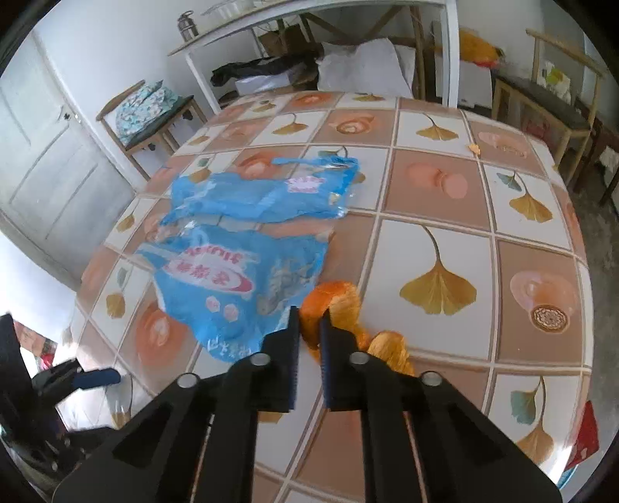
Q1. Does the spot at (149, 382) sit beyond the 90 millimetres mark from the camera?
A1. yes

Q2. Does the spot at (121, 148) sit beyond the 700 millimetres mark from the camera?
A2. yes

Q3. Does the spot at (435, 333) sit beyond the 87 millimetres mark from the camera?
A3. yes

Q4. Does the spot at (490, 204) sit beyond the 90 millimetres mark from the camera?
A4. yes

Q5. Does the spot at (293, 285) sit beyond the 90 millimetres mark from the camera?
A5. yes

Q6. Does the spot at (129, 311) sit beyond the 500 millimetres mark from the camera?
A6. no

